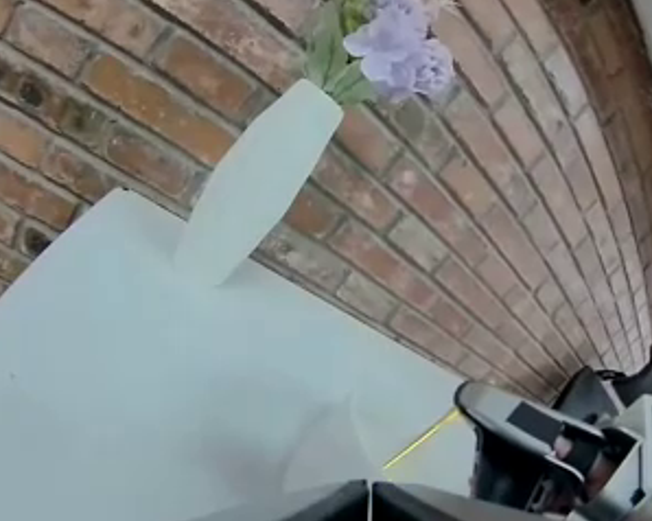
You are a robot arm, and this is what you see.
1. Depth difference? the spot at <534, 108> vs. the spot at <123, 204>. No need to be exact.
8 cm
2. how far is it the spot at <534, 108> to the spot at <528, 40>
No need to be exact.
10 cm
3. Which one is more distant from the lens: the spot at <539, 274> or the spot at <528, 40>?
The spot at <539, 274>
